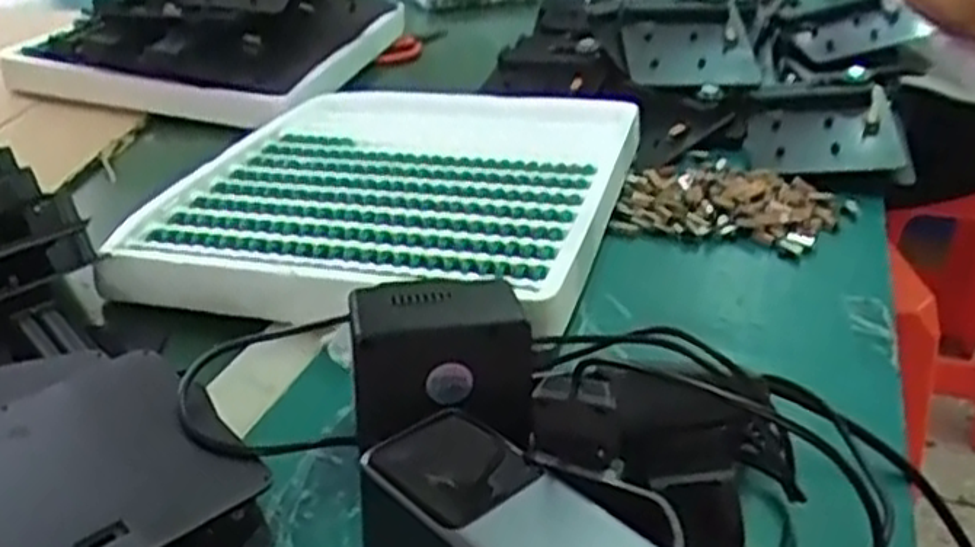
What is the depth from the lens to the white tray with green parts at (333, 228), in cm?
63.7
